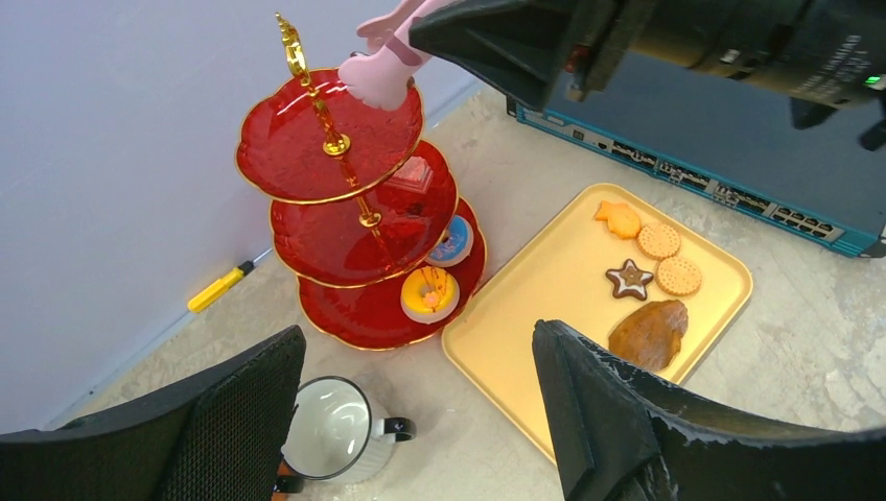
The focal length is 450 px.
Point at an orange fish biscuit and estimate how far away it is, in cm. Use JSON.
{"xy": [620, 216], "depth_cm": 54.4}
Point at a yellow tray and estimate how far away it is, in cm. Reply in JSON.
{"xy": [552, 286], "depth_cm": 52.8}
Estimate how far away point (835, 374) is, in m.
0.442
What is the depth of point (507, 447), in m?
0.454
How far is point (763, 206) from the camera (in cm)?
51.3
